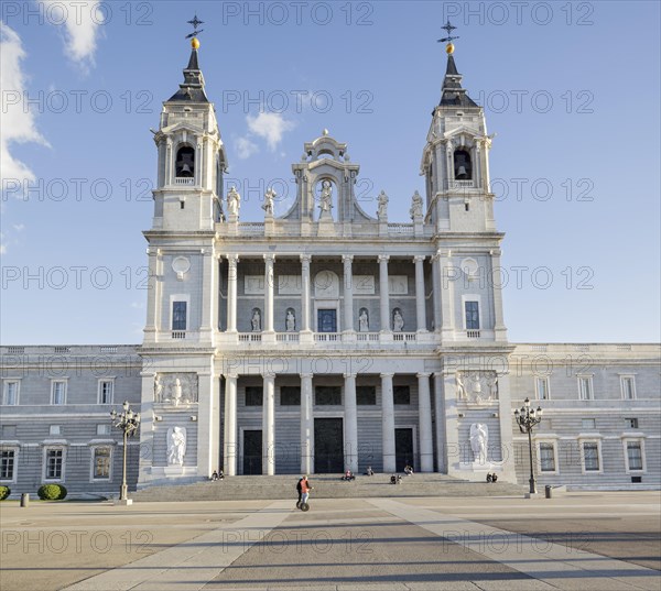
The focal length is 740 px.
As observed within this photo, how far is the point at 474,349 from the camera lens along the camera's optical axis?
5156 centimetres

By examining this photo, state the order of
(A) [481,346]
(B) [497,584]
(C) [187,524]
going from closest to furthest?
(B) [497,584]
(C) [187,524]
(A) [481,346]

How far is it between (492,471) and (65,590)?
41668 mm

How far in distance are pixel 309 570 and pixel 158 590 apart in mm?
3001

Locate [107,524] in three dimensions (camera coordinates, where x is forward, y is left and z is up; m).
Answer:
(25.62, 7.75, -7.96)

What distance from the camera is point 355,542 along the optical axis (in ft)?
58.9

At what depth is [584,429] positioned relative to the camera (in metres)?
55.8

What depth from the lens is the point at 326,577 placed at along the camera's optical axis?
12.8 m

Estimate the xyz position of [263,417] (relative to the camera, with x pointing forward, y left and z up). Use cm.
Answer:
(5125, 463, -850)

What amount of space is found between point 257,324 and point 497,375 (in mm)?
17952

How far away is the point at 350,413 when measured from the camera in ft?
168

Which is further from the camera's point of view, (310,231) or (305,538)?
(310,231)

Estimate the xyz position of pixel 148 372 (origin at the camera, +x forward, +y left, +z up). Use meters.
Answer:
(50.50, 12.49, -5.28)

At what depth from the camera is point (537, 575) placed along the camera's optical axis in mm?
12477

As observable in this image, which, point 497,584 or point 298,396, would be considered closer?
point 497,584

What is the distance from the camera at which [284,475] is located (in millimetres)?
47656

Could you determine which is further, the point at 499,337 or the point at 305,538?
the point at 499,337

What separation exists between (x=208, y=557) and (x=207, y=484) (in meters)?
31.3

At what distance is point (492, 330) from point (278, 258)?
16.6m

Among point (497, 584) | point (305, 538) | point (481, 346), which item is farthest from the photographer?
point (481, 346)

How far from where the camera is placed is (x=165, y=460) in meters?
49.5

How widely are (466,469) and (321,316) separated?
15653mm

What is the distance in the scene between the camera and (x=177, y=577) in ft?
42.9
